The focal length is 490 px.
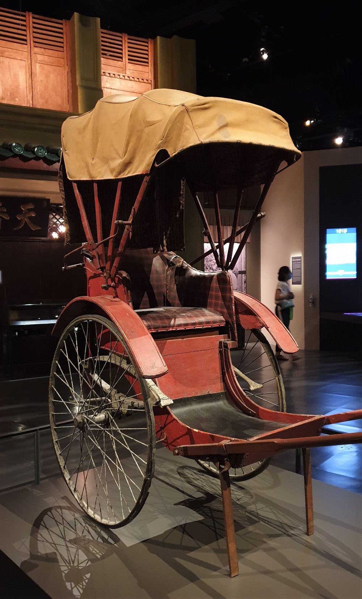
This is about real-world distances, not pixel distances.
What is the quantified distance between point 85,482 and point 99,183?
168 centimetres

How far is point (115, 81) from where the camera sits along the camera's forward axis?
6.69 m

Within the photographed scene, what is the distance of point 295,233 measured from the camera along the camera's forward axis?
8.32 meters

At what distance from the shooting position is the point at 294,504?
2.54m

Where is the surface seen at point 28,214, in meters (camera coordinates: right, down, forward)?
(-1.98, -1.10, 6.39)

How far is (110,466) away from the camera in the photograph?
3143mm

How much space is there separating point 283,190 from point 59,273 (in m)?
4.10

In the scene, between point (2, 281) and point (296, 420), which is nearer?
point (296, 420)

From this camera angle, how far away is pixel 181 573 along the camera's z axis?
6.57 feet

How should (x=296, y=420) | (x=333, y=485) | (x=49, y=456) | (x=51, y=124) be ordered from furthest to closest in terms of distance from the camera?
(x=51, y=124) > (x=49, y=456) > (x=333, y=485) > (x=296, y=420)

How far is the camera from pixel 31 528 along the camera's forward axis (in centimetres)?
238

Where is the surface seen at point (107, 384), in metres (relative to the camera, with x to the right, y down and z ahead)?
(-0.41, 0.47, 2.74)

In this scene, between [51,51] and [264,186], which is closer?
[264,186]

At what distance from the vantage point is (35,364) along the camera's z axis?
640cm

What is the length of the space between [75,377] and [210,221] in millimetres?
3786

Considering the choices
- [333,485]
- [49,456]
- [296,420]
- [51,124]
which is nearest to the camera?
[296,420]

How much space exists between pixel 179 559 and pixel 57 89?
19.8 ft

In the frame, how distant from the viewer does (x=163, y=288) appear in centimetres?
332

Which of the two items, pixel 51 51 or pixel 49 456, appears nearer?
pixel 49 456

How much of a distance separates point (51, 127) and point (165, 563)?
555 cm

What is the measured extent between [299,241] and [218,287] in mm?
5708

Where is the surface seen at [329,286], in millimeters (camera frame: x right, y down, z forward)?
(2406, -214, 8008)

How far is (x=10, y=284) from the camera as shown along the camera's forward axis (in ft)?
22.3
